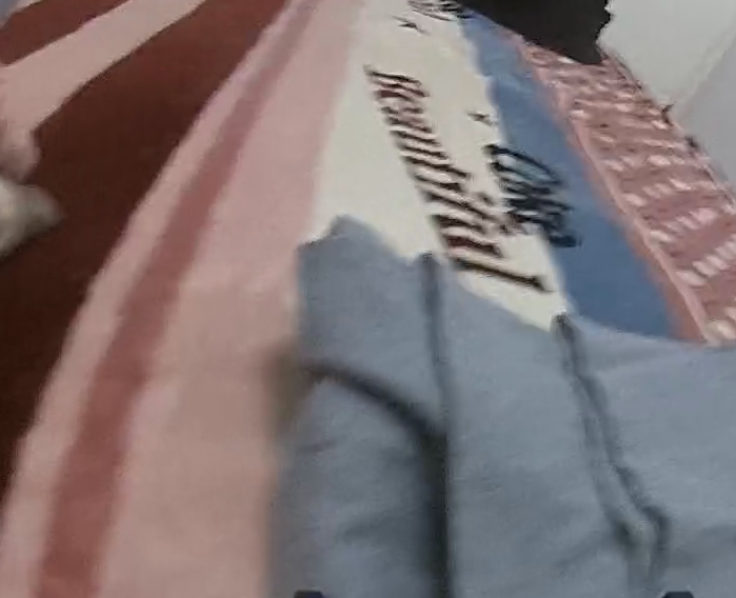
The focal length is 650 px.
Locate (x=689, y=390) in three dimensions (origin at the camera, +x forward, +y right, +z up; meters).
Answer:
(0.227, 0.124, -0.033)

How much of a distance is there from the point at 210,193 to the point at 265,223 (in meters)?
0.031

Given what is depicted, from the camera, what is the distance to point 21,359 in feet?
0.592

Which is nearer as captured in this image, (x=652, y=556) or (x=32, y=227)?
(x=652, y=556)

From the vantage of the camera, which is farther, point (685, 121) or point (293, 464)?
point (685, 121)

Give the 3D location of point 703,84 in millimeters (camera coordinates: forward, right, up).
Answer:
(2657, 1508, 1096)

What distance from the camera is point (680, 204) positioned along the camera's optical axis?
558mm

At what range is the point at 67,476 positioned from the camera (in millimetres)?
159

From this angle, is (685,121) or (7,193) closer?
(7,193)

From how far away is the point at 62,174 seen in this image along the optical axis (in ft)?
0.851

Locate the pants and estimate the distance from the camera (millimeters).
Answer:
(582, 570), 157 millimeters

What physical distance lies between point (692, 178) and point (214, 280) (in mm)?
616

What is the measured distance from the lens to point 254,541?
0.540 ft

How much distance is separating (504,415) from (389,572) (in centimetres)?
5.9

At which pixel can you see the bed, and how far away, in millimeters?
(153, 317), 214 millimeters

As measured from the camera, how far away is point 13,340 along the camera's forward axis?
0.184 meters

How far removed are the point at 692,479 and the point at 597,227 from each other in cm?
26.2

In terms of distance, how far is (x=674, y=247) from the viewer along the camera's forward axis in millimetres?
458

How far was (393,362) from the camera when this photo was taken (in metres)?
0.178
